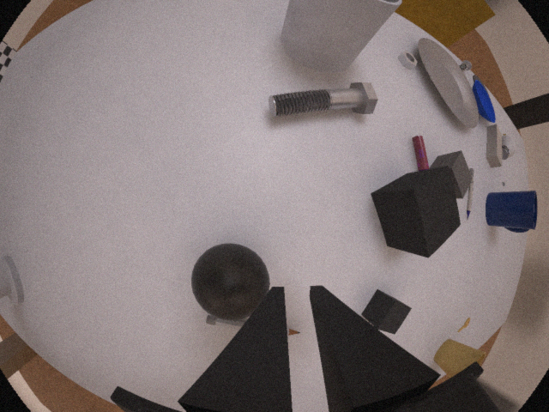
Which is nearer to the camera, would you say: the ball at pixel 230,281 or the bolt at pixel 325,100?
The ball at pixel 230,281 and the bolt at pixel 325,100 differ in depth, and the closer of them is the ball.
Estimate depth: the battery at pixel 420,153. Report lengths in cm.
The distance from the camera to the battery at pixel 420,153 is 17.6 cm.
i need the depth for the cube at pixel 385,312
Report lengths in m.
From where the picture was taken, the cube at pixel 385,312 is about 0.151 m away.
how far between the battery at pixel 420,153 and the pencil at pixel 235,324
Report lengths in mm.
The battery at pixel 420,153 and the pencil at pixel 235,324 are 261 mm apart.
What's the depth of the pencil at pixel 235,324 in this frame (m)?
From where the picture was taken, the pencil at pixel 235,324 is about 0.154 m away.
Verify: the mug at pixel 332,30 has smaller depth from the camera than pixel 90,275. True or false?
True
